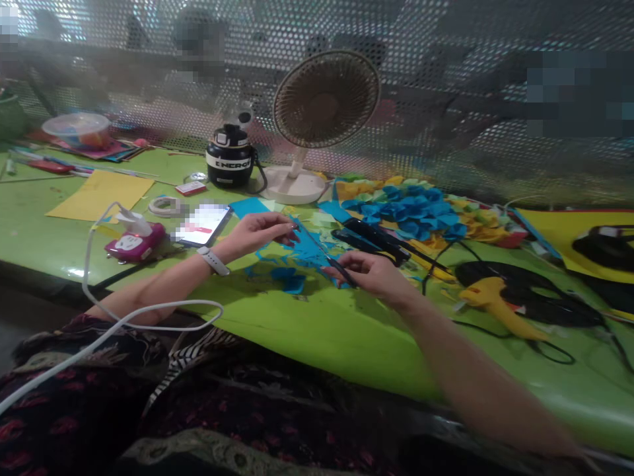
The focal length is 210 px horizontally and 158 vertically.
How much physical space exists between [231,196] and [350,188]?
1.091ft

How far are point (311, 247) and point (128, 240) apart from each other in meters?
0.340

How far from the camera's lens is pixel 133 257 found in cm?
26.5

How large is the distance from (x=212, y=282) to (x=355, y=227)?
0.313 meters

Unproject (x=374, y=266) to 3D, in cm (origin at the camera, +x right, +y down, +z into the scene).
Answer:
(7.1, 5.0, 31.4)

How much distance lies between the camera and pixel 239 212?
441 mm

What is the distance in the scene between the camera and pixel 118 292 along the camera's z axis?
197mm

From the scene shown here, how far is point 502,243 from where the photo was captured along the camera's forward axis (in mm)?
640

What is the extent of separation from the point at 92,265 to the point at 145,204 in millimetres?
205

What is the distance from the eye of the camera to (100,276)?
0.234 metres

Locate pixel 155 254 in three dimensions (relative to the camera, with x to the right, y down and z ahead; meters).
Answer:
(-0.271, 0.038, 0.289)

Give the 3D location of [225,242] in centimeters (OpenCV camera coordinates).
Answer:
(-12.2, 0.8, 26.4)

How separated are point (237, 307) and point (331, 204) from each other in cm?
41.4

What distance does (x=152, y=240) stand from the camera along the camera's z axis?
0.958 feet

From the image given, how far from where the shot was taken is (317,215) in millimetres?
530

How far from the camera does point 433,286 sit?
0.472 metres

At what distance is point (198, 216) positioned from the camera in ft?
1.282

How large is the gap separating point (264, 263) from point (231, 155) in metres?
0.333
